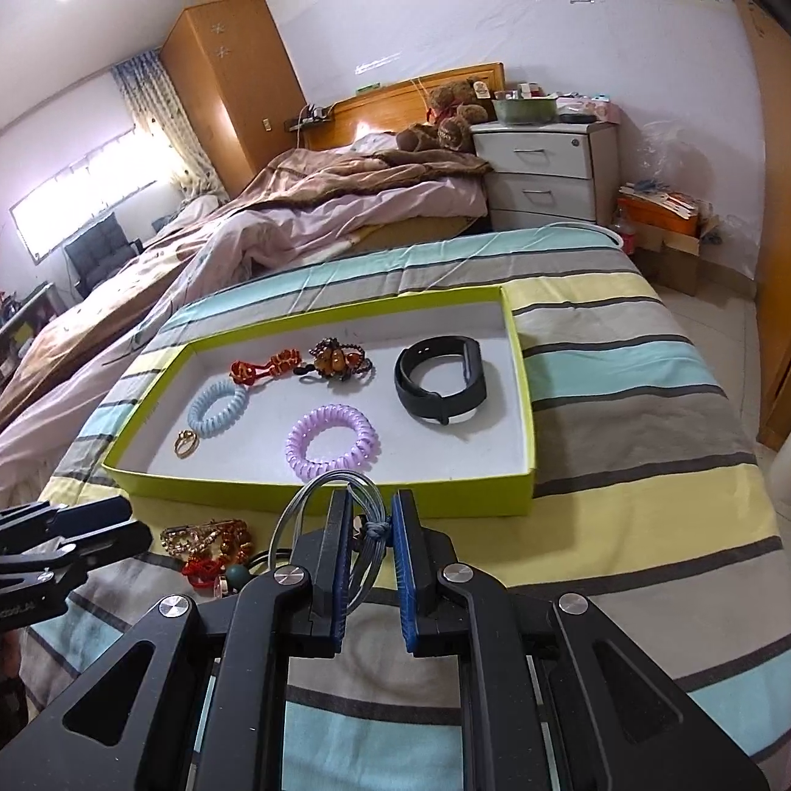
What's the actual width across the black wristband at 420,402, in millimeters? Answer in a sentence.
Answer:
In reality, the black wristband at 420,402 is 50 millimeters wide.
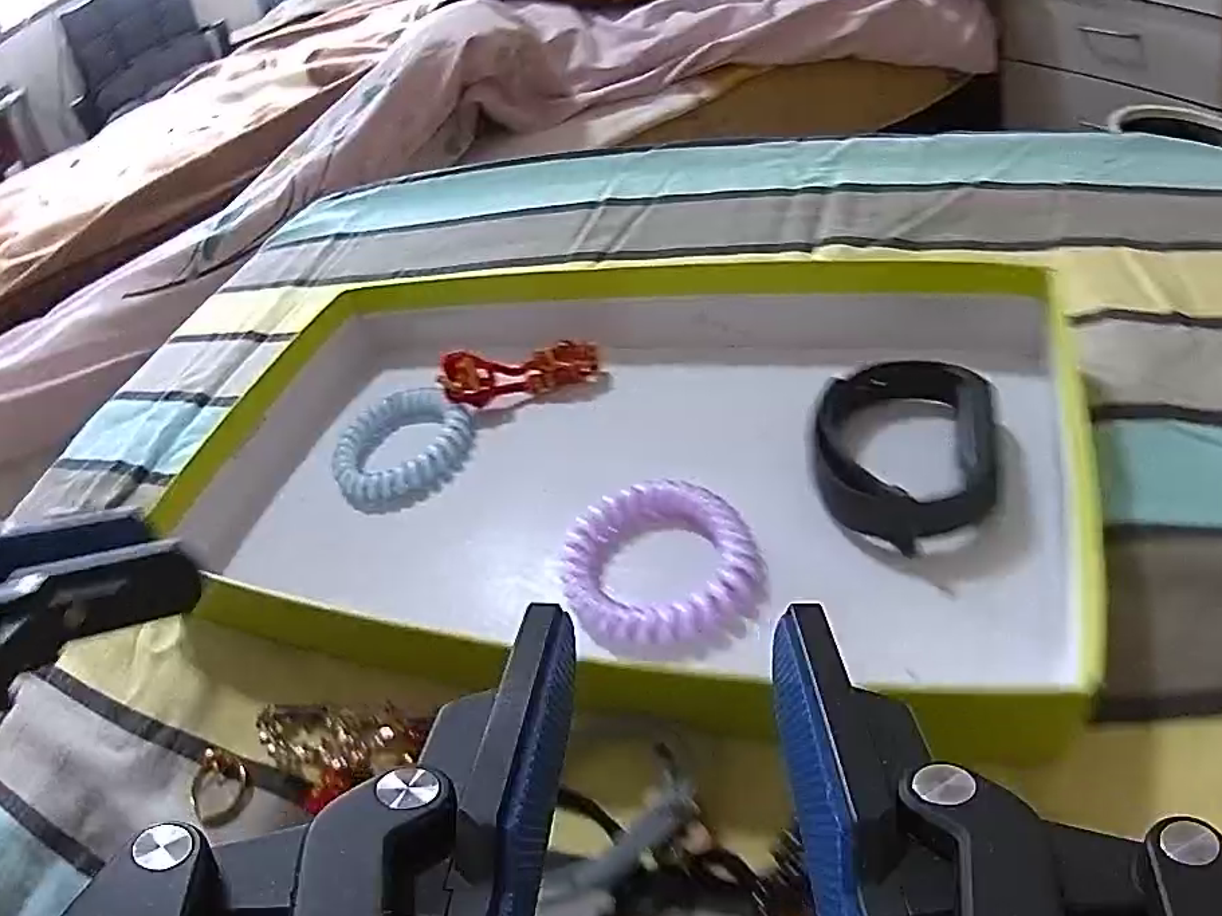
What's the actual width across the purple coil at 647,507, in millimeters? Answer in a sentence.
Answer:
In reality, the purple coil at 647,507 is 51 millimeters wide.
